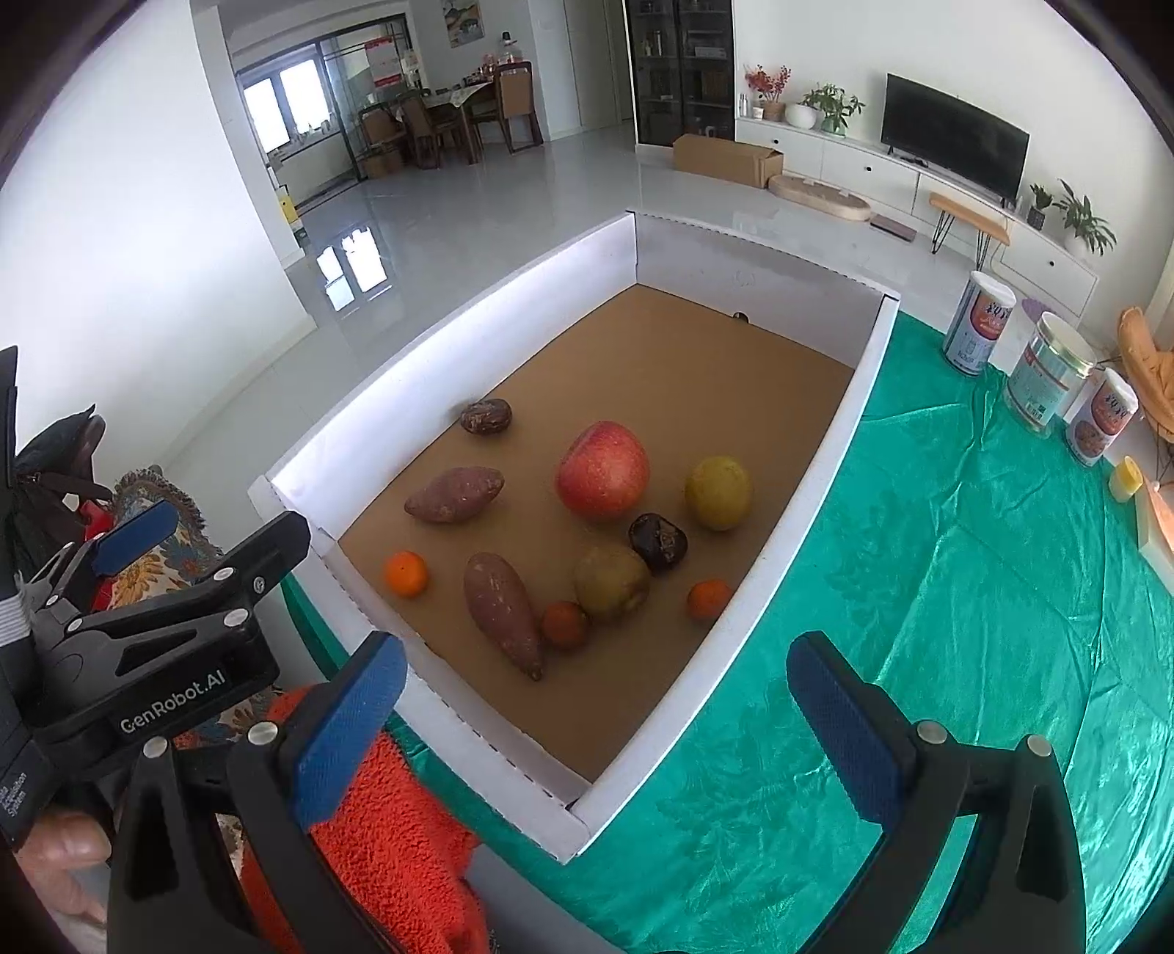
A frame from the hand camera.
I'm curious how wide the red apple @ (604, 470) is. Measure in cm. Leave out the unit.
5.6

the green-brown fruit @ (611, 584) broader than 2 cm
Yes

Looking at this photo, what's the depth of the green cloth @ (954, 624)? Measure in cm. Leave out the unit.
25.0

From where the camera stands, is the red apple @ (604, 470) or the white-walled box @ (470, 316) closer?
red apple

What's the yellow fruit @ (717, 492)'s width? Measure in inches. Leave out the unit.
1.8

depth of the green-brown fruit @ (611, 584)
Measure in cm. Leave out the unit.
25.9

